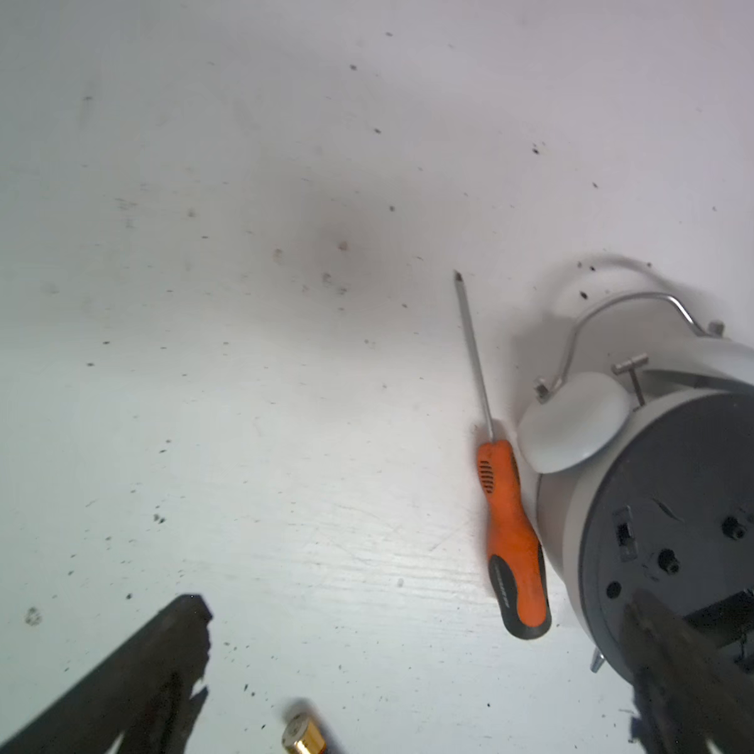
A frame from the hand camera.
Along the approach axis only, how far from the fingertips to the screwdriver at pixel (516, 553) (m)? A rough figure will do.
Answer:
0.07 m more.
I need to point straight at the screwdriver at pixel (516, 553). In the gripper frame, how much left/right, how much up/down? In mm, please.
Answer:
Go 45 mm right and 64 mm down.
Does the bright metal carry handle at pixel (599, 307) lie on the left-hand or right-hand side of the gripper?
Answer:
Right!
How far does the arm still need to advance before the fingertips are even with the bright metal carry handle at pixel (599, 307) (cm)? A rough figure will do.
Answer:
14 cm in the pointing direction.
